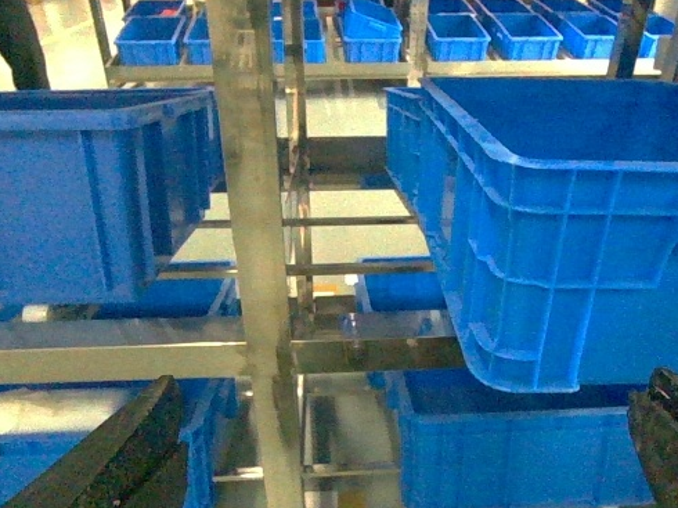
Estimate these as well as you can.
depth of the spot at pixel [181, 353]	48 centimetres
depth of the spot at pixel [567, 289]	34 centimetres
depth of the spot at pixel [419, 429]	72 centimetres
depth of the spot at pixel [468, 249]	41 centimetres
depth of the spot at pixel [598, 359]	37 centimetres
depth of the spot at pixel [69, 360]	48 centimetres
